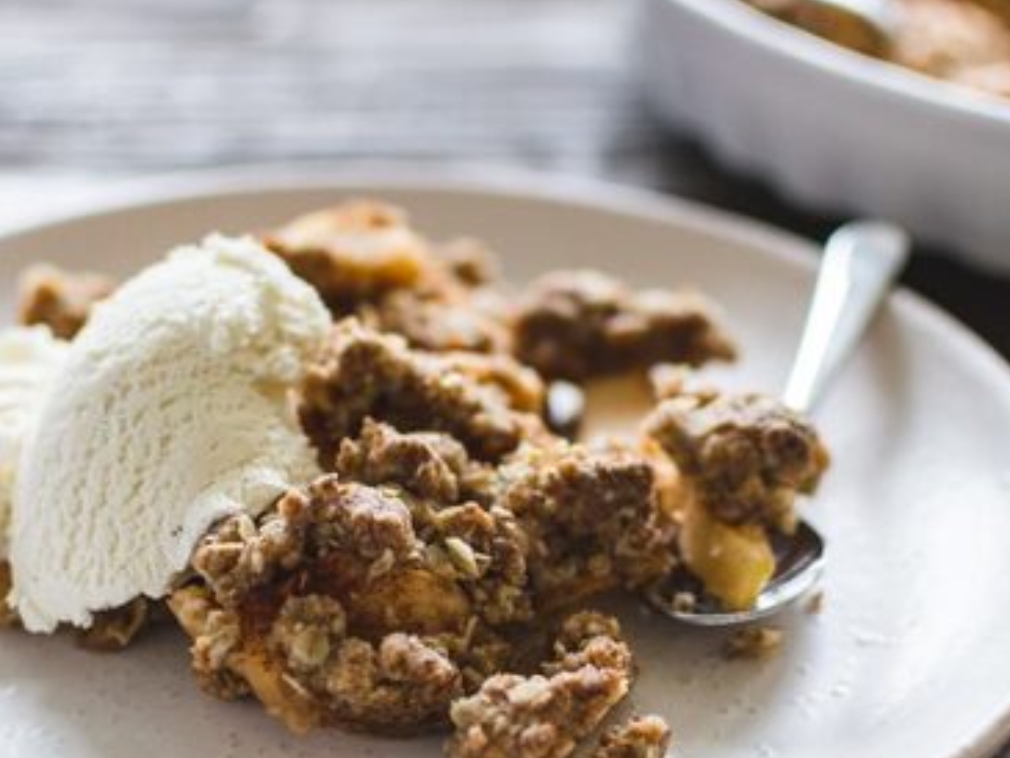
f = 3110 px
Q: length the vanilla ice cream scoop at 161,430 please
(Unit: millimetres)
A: 66 millimeters
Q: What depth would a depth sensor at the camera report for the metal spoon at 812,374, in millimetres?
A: 517 millimeters
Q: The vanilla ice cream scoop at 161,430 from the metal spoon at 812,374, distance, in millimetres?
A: 117 millimeters
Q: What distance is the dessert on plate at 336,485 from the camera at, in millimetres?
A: 441 millimeters
